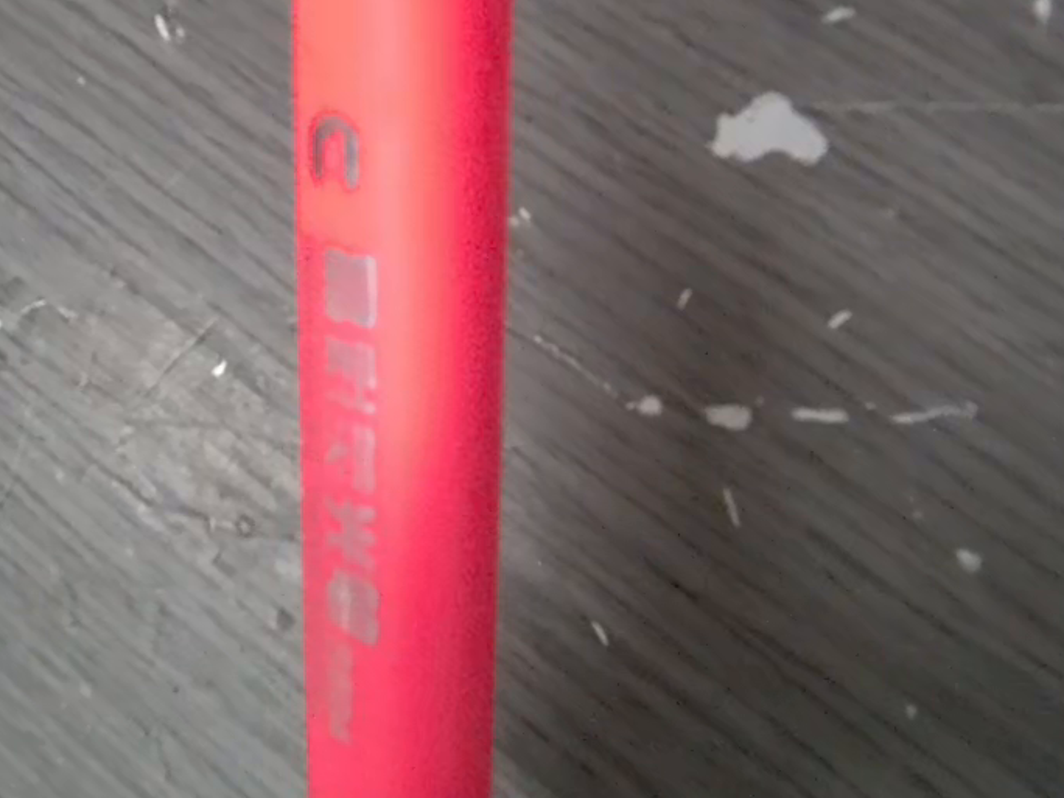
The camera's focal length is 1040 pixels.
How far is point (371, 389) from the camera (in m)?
0.07
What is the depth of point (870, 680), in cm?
10.9
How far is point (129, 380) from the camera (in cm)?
13.5
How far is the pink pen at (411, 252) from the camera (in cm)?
7.3
